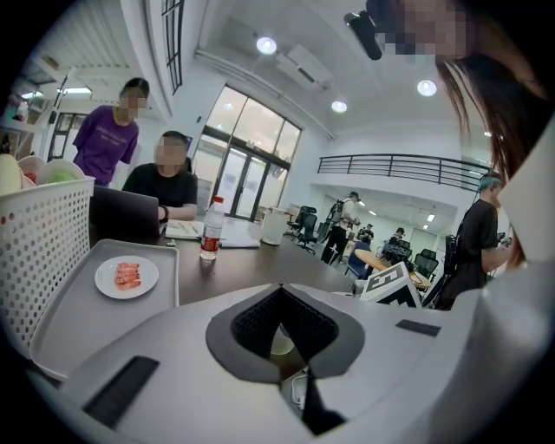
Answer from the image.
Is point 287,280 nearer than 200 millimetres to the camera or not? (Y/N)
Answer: N
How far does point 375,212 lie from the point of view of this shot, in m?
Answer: 4.576 metres
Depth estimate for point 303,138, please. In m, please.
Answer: 4.712 metres
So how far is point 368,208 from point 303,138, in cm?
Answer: 388.0 centimetres
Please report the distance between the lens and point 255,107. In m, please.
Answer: 3.715 metres
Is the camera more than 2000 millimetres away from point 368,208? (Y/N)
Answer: Y
